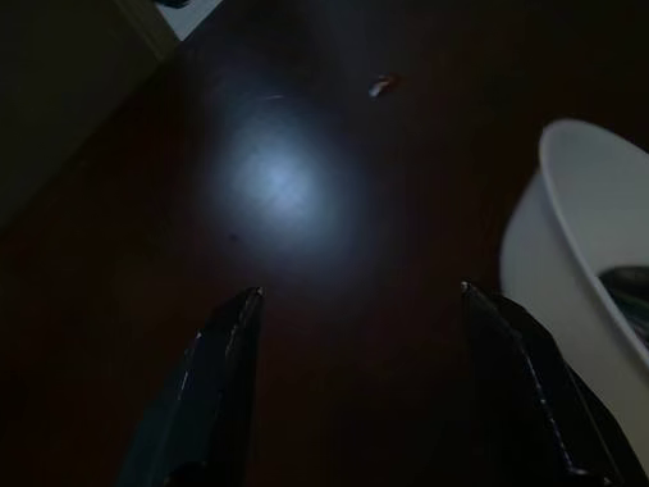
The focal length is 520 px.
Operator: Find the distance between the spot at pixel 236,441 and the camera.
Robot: about 0.08 m
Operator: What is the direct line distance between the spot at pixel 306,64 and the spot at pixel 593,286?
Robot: about 0.33 m
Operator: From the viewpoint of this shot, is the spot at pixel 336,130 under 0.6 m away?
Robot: yes
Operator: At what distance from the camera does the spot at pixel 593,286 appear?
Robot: about 0.11 m
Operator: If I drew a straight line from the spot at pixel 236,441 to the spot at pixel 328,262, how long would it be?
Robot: about 0.19 m
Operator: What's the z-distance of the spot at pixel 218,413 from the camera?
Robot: about 0.07 m
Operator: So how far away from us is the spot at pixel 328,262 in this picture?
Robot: about 0.27 m
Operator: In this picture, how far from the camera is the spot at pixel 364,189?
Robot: about 0.30 m
